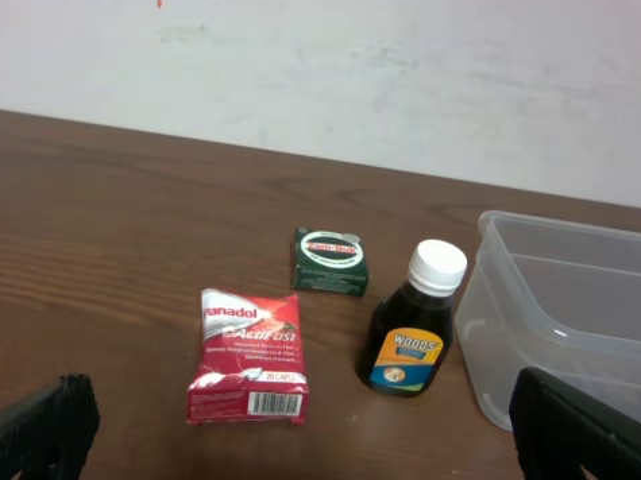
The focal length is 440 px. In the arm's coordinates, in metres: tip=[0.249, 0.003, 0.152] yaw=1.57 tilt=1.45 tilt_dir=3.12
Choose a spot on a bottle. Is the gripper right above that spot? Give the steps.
Bottle: pixel (408, 340)
Spot straight below the gripper: below the picture
Offset right in the picture ≈ 0.088 m
Offset up in the picture ≈ 0.127 m
Picture right, in the arm's axes = (cos(yaw), sin(yaw)) = (cos(1.57), sin(1.57)) = (0.001, 1.000)
Picture up, in the arm's axes = (-sin(yaw), cos(yaw)) = (-1.000, 0.001)
Move = offset right × picture right + offset up × picture up = 0.088 × (0.001, 1.000) + 0.127 × (-1.000, 0.001) = (-0.127, 0.088) m
New position = tip + move = (0.249, 0.003) + (-0.127, 0.088) = (0.122, 0.091) m
Length of the move = √((-0.127)² + 0.088²) = 0.155 m
Lined up (within 0.02 m)? 0.155 ≥ 0.02, so no
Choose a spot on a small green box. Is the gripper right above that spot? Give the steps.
Small green box: pixel (331, 268)
Spot straight below the gripper: below the picture
Offset right in the picture ≈ 0.054 m
Offset up in the picture ≈ 0.232 m
Picture right, in the arm's axes = (cos(yaw), sin(yaw)) = (cos(1.57), sin(1.57)) = (0.001, 1.000)
Picture up, in the arm's axes = (-sin(yaw), cos(yaw)) = (-1.000, 0.001)
Move = offset right × picture right + offset up × picture up = 0.054 × (0.001, 1.000) + 0.232 × (-1.000, 0.001) = (-0.232, 0.054) m
New position = tip + move = (0.249, 0.003) + (-0.232, 0.054) = (0.017, 0.057) m
Length of the move = √((-0.232)² + 0.054²) = 0.238 m
Lined up (within 0.02 m)? 0.238 ≥ 0.02, so no
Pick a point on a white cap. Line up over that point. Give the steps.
White cap: pixel (439, 263)
Spot straight below the gripper: below the picture
Offset right in the picture ≈ 0.089 m
Offset up in the picture ≈ 0.132 m
Picture right, in the arm's axes = (cos(yaw), sin(yaw)) = (cos(1.57), sin(1.57)) = (0.001, 1.000)
Picture up, in the arm's axes = (-sin(yaw), cos(yaw)) = (-1.000, 0.001)
Move = offset right × picture right + offset up × picture up = 0.089 × (0.001, 1.000) + 0.132 × (-1.000, 0.001) = (-0.132, 0.089) m
New position = tip + move = (0.249, 0.003) + (-0.132, 0.089) = (0.117, 0.092) m
Length of the move = √((-0.132)² + 0.089²) = 0.159 m
Lined up before moving (within 0.02 m)? 0.159 ≥ 0.02, so no
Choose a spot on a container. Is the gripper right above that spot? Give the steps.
Container: pixel (591, 304)
Spot straight below the gripper: below the picture
Offset right in the picture ≈ 0.272 m
Offset up in the picture ≈ 0.212 m
Picture right, in the arm's axes = (cos(yaw), sin(yaw)) = (cos(1.57), sin(1.57)) = (0.001, 1.000)
Picture up, in the arm's axes = (-sin(yaw), cos(yaw)) = (-1.000, 0.001)
Move = offset right × picture right + offset up × picture up = 0.272 × (0.001, 1.000) + 0.212 × (-1.000, 0.001) = (-0.212, 0.272) m
New position = tip + move = (0.249, 0.003) + (-0.212, 0.272) = (0.037, 0.275) m
Length of the move = √((-0.212)² + 0.272²) = 0.345 m
Lined up (within 0.02 m)? 0.345 ≥ 0.02, so no
